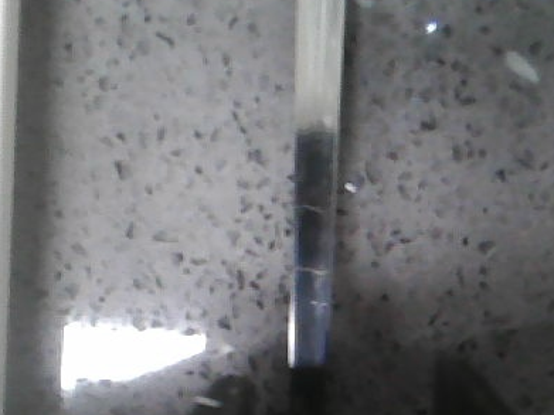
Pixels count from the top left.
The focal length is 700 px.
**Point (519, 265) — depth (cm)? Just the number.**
12.4

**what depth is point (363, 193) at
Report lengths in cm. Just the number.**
12.6

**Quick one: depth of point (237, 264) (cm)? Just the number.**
12.8

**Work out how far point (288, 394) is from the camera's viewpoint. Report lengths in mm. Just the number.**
127

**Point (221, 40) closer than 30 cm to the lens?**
Yes

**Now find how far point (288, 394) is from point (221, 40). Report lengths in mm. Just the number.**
65

